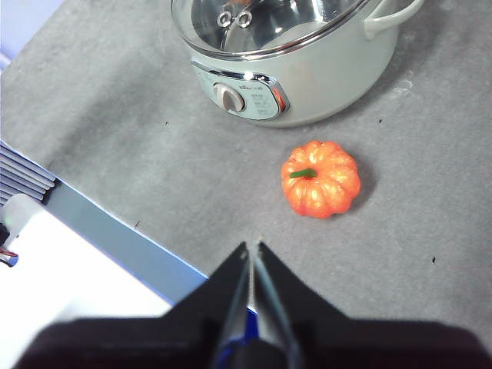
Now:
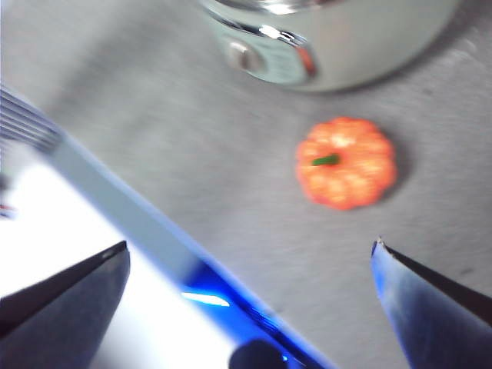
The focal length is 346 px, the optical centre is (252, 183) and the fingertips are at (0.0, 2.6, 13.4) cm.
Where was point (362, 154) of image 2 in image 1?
[332, 166]
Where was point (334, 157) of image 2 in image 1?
[310, 170]
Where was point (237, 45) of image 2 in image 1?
[222, 89]
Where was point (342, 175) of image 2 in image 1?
[317, 185]
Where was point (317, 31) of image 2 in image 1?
[286, 72]
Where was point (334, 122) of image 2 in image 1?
[307, 145]
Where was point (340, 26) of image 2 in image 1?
[302, 68]
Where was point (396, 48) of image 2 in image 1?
[348, 86]
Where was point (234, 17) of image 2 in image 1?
[217, 66]
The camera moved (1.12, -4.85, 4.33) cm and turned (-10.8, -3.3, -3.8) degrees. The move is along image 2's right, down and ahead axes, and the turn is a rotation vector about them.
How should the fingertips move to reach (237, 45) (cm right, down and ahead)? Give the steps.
Match in image 1: (222, 89)
Lens distortion: small
Corrected for the turn = (222, 89) rotated by (10.8, 3.3, 3.8) degrees = (250, 13)
Disparity in y = 13 - 45 = -32 px
Pixels from centre = 13 - 183 = -170 px
Depth = (focal length * move down - pixels from centre * move ahead) / disparity = (346 * (-4.85) - (-170) * 4.33) / (-32) = (-1678.1 - (-736.1)) / (-32) = -942 / (-32) = 29.4 cm
Right of the camera = (x - centre x) * depth / focal length = (237 - 252) * 29.4 / 346 = -1.3 cm
Down from the camera = (y - centre y) * depth / focal length = (45 - 183) * 29.4 / 346 = -11.7 cm
Offset = (right, down, depth) - fingertips = (-1.3, -11.7, 29.4) - (0.0, 2.6, 13.4) = (-1.3, -14.3, 16.0) cm
Between the fingers? no
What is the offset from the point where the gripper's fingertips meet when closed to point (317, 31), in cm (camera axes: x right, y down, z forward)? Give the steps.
Match in image 1: (286, 72)
Lens distortion: small
Corrected for the turn = (286, 72) rotated by (10.8, 3.3, 3.8) degrees = (320, -3)
Disparity in y = -3 - 31 = -34 px
Pixels from centre = -3 - 183 = -186 px
Depth = (focal length * move down - pixels from centre * move ahead) / disparity = (346 * (-4.85) - (-186) * 4.33) / (-34) = (-1678.1 - (-805.38)) / (-34) = -872.72 / (-34) = 25.7 cm
Right of the camera = (x - centre x) * depth / focal length = (317 - 252) * 25.7 / 346 = 4.8 cm
Down from the camera = (y - centre y) * depth / focal length = (31 - 183) * 25.7 / 346 = -11.3 cm
Offset = (right, down, depth) - fingertips = (4.8, -11.3, 25.7) - (0.0, 2.6, 13.4) = (4.8, -13.9, 12.3) cm
Between the fingers? no
